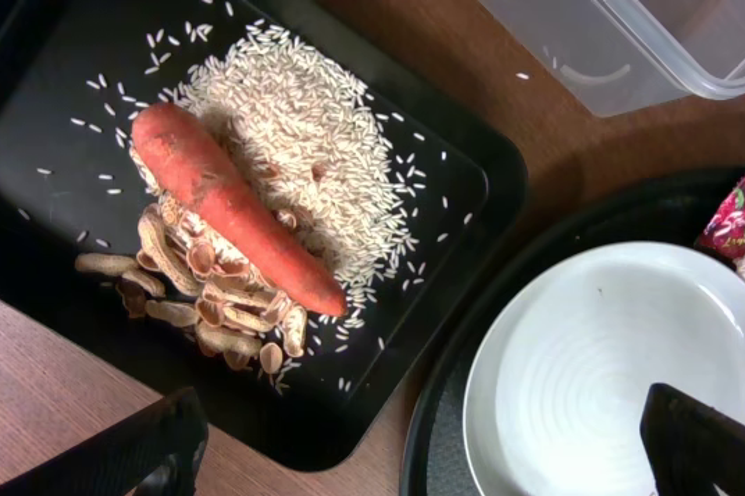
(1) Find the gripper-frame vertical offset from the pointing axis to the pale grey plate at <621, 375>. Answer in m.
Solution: Down by 0.110 meters
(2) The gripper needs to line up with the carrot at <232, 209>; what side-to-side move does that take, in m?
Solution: Left by 0.089 meters
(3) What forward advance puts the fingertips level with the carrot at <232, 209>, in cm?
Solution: 12.3 centimeters
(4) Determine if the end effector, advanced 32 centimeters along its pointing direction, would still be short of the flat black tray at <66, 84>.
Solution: No
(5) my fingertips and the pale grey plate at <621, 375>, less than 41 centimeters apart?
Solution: Yes
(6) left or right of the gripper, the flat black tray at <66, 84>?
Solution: Left
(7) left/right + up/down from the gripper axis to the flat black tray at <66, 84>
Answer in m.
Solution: Left by 0.185 meters; up by 0.049 meters
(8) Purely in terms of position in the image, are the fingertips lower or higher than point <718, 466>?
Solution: Higher
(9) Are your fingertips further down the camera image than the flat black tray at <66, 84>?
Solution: Yes
